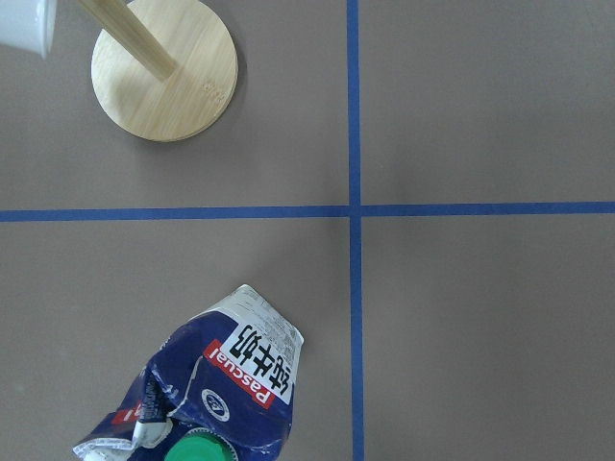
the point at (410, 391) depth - 38.4 centimeters
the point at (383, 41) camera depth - 38.5 centimeters
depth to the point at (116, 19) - 28.4 centimeters
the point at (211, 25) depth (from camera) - 38.0 centimeters
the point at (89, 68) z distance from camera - 39.7 centimeters
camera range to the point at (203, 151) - 39.2 centimeters
